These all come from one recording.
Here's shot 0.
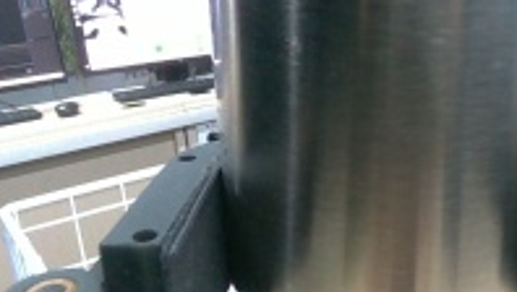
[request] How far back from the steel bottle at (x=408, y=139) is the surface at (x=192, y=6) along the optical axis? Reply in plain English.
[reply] 180.2 cm behind.
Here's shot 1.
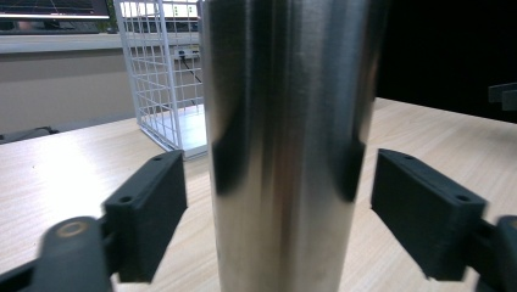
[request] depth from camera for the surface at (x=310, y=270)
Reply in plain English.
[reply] It's about 8.1 cm away.
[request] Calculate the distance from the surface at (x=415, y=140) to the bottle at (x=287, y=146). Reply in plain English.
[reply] ~41.3 cm
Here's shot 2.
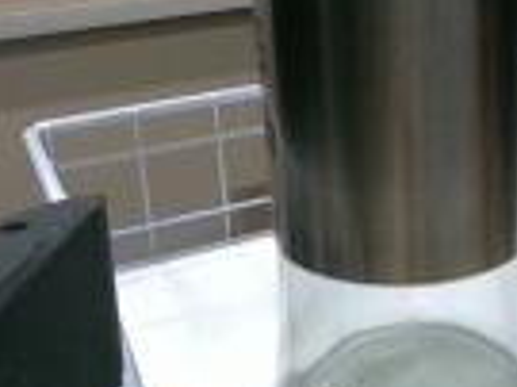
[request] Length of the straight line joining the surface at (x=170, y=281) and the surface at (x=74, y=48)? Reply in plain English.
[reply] I'd say 121.2 cm.
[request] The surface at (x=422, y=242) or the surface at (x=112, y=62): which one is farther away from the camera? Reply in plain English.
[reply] The surface at (x=112, y=62) is further away.
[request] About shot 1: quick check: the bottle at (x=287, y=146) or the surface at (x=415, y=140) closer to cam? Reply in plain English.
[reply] The bottle at (x=287, y=146) is nearer.
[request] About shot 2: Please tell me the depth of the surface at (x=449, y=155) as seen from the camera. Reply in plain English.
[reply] It's 14.2 cm away.
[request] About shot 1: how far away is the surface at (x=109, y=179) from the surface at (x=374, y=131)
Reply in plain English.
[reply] 39.0 cm or so.
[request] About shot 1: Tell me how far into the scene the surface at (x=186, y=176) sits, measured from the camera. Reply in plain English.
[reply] The depth is 29.9 cm.
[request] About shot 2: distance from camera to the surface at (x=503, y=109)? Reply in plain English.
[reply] About 14.4 cm from the camera.
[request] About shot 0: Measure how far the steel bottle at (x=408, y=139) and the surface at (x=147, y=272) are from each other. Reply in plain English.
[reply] It comes to 3.6 cm.
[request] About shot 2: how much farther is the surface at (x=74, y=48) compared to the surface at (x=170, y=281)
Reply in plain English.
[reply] The gap is 115.3 cm.
